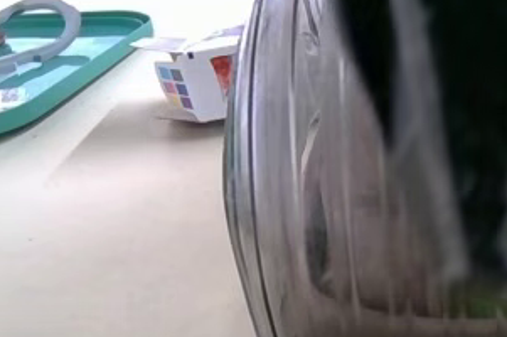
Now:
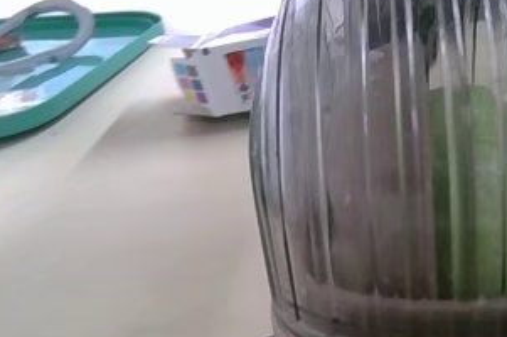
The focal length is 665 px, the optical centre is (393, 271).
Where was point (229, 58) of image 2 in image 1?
[215, 62]
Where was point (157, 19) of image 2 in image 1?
[146, 19]
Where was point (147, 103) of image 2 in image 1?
[130, 106]
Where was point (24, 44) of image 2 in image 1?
[8, 42]
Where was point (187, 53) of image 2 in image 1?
[173, 56]
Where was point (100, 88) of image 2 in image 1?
[84, 89]
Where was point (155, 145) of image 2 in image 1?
[137, 151]
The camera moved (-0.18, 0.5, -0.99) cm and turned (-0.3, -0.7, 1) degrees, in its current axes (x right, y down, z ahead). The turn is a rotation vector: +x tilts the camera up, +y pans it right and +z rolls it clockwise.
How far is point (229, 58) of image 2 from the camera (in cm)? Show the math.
Same point in image 1: (215, 62)
Lens distortion: small
Without the rotation = (215, 62) rotated by (0.3, 0.7, -1) degrees = (220, 62)
Disparity in x = 220 - 229 = -9 px, too small to triangulate
Estimated depth ≈ 33.0 cm
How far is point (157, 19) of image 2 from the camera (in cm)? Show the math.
Same point in image 1: (146, 19)
Lens distortion: small
Without the rotation = (146, 19) rotated by (0.3, 0.7, -1) degrees = (150, 20)
Disparity in x = 150 - 157 = -7 px, too small to triangulate
Estimated depth ≈ 50.3 cm
